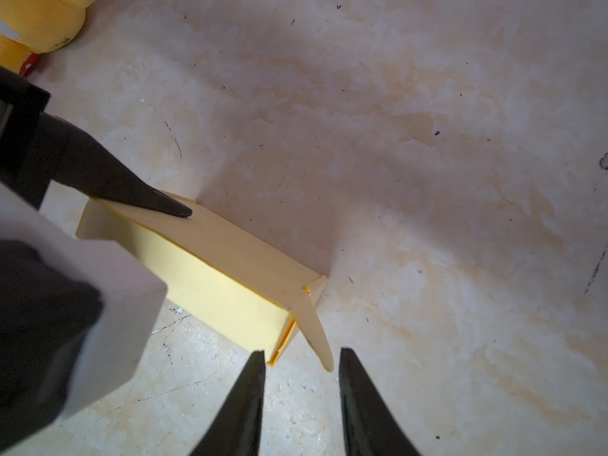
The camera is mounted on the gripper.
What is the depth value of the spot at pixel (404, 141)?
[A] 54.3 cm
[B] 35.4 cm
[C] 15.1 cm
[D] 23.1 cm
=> [D] 23.1 cm
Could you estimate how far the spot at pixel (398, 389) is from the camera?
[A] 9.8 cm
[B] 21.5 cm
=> [B] 21.5 cm
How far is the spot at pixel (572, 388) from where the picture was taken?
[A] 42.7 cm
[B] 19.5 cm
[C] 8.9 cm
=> [B] 19.5 cm
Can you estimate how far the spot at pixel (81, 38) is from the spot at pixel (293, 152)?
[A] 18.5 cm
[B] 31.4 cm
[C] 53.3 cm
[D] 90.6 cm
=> [B] 31.4 cm
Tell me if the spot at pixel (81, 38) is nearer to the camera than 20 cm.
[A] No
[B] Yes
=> [A] No
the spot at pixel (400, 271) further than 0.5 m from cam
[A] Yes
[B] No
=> [B] No
